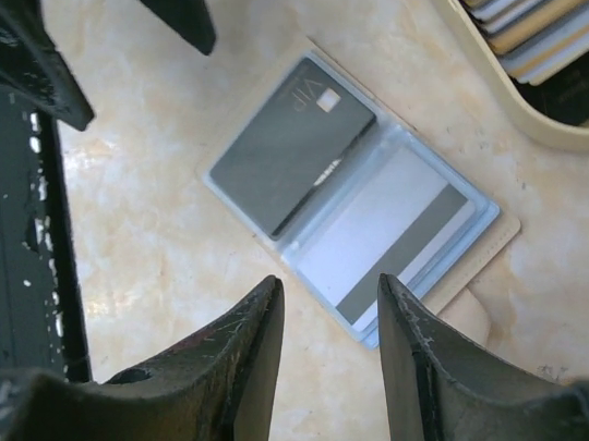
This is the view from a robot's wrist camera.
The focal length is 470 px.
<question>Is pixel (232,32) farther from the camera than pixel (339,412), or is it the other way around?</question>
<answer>My answer is pixel (232,32).</answer>
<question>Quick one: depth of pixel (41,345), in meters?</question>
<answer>0.326 m from the camera.</answer>
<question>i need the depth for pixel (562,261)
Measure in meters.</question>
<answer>That's 0.211 m.</answer>
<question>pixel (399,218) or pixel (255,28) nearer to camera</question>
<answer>Pixel (399,218), by the look of it.</answer>
